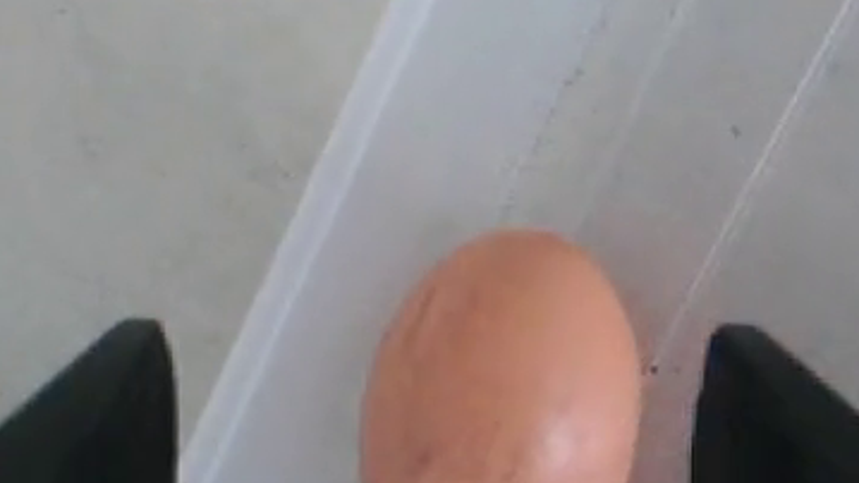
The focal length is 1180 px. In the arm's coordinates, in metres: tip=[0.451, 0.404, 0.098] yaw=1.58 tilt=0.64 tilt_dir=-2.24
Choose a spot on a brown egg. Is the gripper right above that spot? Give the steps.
Brown egg: at (503, 398)
Spot straight below the gripper: (641, 325)
Error right in the picture ≈ -0.017 m
Error up in the picture ≈ -0.010 m
Picture right, in the arm's axes = (cos(yaw), sin(yaw)) = (cos(1.58), sin(1.58)) = (-0.009, 1.000)
Picture up, in the arm's axes = (-sin(yaw), cos(yaw)) = (-1.000, -0.009)
Move = error right × picture right + error up × picture up = -0.017 × (-0.009, 1.000) + (-0.010) × (-1.000, -0.009) = (0.010, -0.017) m
Goal = tip + move = (0.451, 0.404) + (0.010, -0.017) = (0.461, 0.387) m
Distance to move = √(0.010² + (-0.017)²) = 0.01972 m
Lined up (within 0.02 m)? 0.01972 < 0.02, so yes
